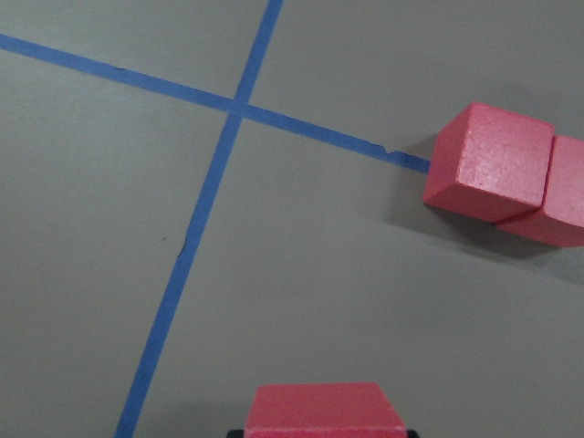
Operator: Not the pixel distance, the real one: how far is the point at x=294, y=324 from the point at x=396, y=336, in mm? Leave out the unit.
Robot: 61
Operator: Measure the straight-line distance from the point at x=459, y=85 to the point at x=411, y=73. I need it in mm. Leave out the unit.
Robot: 33
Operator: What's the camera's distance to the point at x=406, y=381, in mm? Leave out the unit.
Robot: 247
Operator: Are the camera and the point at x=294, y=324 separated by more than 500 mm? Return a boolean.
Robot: false
